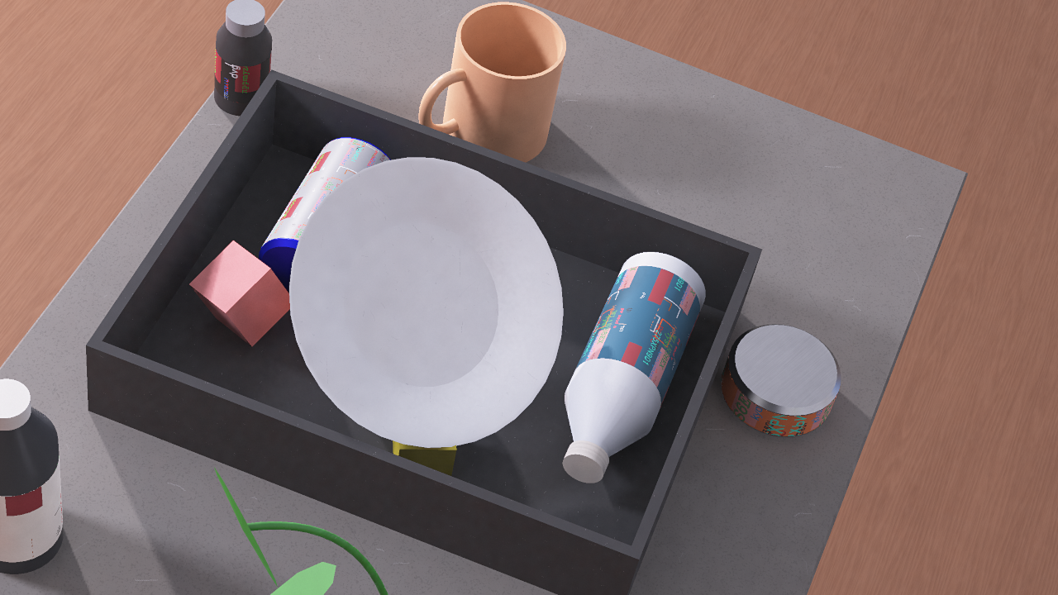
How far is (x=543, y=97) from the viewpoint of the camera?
1629 mm

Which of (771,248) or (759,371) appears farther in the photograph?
(771,248)

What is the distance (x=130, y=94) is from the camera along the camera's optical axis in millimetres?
2804

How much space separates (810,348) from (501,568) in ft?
0.982

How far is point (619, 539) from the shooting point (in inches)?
57.41

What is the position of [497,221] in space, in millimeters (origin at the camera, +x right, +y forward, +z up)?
(-23, 1488, 55)

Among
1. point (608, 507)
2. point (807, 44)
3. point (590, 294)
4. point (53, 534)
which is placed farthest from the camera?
point (807, 44)

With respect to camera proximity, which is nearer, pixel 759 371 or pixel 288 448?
pixel 288 448

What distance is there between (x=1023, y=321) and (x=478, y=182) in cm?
146.6

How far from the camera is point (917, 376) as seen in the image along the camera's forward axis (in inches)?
105.60

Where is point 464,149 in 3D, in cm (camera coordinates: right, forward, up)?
(-4.9, 157.9, 11.2)

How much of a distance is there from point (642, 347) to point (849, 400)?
0.187 m

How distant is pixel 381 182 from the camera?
145.3 centimetres

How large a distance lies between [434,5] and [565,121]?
0.547 feet

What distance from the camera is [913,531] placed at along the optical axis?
8.283 ft

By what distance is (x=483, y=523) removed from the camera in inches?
54.97

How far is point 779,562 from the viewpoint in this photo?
1468 mm
